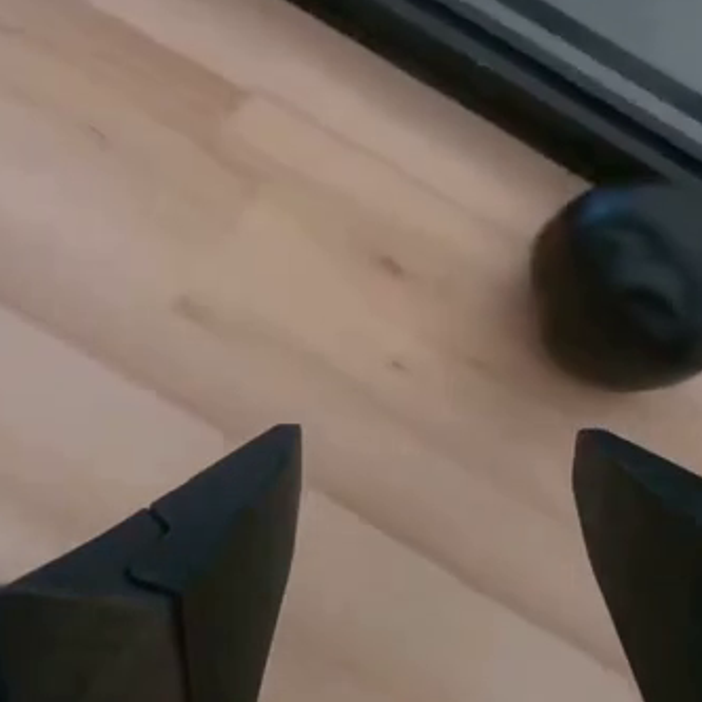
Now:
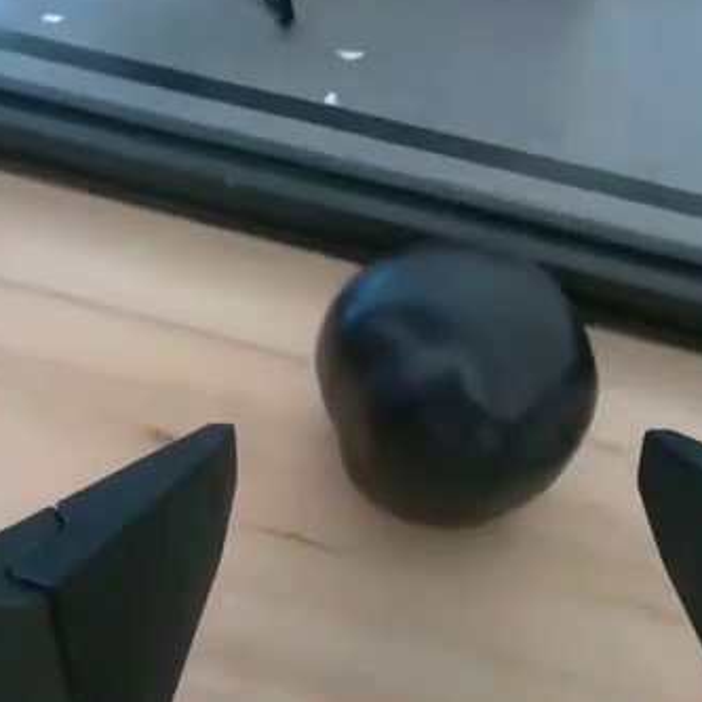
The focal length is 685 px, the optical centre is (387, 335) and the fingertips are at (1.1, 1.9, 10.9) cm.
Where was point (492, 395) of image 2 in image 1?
[686, 312]
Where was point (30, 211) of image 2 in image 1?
[291, 35]
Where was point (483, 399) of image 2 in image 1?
[680, 313]
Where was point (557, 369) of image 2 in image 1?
out of view
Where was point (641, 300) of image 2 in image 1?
out of view
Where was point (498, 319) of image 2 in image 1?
out of view
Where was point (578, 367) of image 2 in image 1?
out of view
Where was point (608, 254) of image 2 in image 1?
out of view
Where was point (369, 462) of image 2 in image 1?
[569, 331]
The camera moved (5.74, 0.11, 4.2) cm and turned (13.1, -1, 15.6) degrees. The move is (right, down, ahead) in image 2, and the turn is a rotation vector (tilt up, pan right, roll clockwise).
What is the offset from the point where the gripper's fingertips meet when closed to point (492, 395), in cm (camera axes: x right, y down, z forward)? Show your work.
Same point in image 1: (686, 312)
Lens distortion: small
With the camera's turn undone = (686, 312) rotated by (-13.1, 1, -15.6) degrees = (706, 385)
Parallax in x = 706 - 492 = 214 px
Pixels from centre = 706 - 387 = 319 px
Depth = (focal length * move right - pixels from centre * move ahead) / parallax = (685 * 5.74 - 319 * 4.2) / 214 = (3931.9 - 1339.8) / 214 = 2592.1 / 214 = 12.1 cm
Right of the camera = (x - centre x) * depth / focal length = (492 - 387) * 12.1 / 685 = 1.9 cm
Down from the camera = (y - centre y) * depth / focal length = (395 - 335) * 12.1 / 685 = 1.1 cm
From the fingertips = (right, down, depth) - fingertips = (1.9, 1.1, 12.1) - (1.1, 1.9, 10.9) = (0.8, -0.8, 1.2) cm
Would the fingertips close on that exact spot? maybe
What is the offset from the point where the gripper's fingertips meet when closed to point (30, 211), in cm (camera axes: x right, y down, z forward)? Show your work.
Same point in image 1: (291, 35)
Lens distortion: small
With the camera's turn undone = (291, 35) rotated by (-13.1, 1, -15.6) degrees = (257, 238)
Parallax in x = 257 - 30 = 227 px
Pixels from centre = 257 - 387 = -130 px
Depth = (focal length * move right - pixels from centre * move ahead) / parallax = (685 * 5.74 - (-130) * 4.2) / 227 = (3931.9 - (-546)) / 227 = 4477.9 / 227 = 19.7 cm
Right of the camera = (x - centre x) * depth / focal length = (30 - 387) * 19.7 / 685 = -10.3 cm
Down from the camera = (y - centre y) * depth / focal length = (211 - 335) * 19.7 / 685 = -3.6 cm
From the fingertips = (right, down, depth) - fingertips = (-10.3, -3.6, 19.7) - (1.1, 1.9, 10.9) = (-11.4, -5.5, 8.8) cm
Would the fingertips close on that exact spot? no
